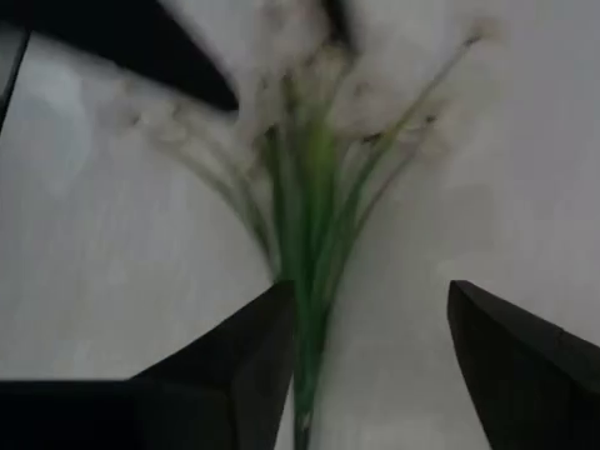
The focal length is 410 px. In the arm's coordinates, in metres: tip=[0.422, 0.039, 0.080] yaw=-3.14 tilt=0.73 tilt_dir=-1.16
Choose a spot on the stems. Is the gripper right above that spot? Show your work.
Stems: pixel (308, 238)
Going straight down, the gripper lands at: (420, 318)
Error right in the image ≈ -0.054 m
Error up in the image ≈ 0.041 m
Image right, in the arm's axes = (cos(yaw), sin(yaw)) = (cos(-3.14), sin(-3.14)) = (-1.000, -0.002)
Image up, in the arm's axes = (-sin(yaw), cos(yaw)) = (0.002, -1.000)
Move = error right × image right + error up × image up = -0.054 × (-1.000, -0.002) + 0.041 × (0.002, -1.000) = (0.054, -0.041) m
New position = tip + move = (0.422, 0.039) + (0.054, -0.041) = (0.476, -0.002) m
Distance to move = √(0.054² + (-0.041)²) = 0.068 m
Lined up (within 0.02 m)? 0.068 ≥ 0.02, so no
